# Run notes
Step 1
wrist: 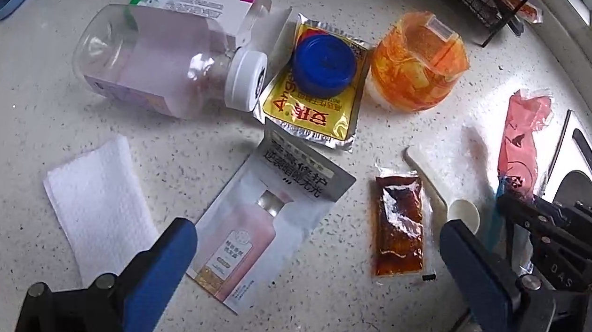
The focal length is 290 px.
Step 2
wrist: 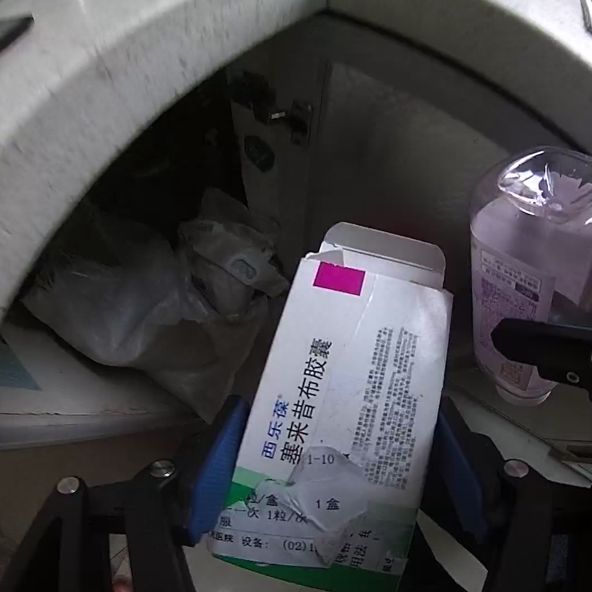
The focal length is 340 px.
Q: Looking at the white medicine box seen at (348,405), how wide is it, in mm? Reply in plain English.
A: Roughly 52 mm.
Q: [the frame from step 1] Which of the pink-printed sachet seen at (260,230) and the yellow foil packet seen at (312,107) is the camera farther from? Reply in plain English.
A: Probably the yellow foil packet.
